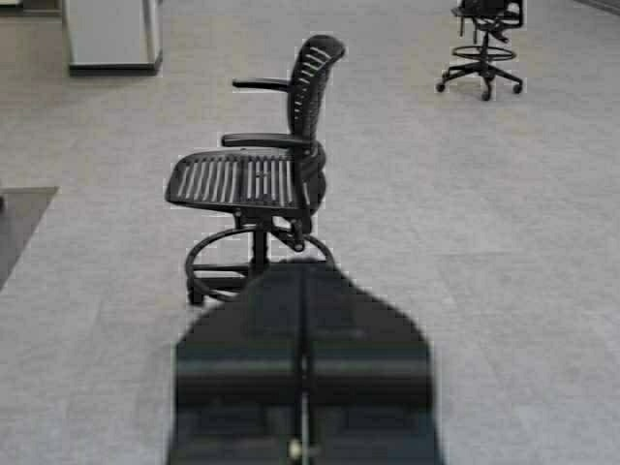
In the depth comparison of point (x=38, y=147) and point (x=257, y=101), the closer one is point (x=38, y=147).
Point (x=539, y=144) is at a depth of three hundred sixty-one centimetres.
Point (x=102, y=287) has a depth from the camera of two hundred thirty centimetres.
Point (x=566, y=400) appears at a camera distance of one hundred eighty-two centimetres.
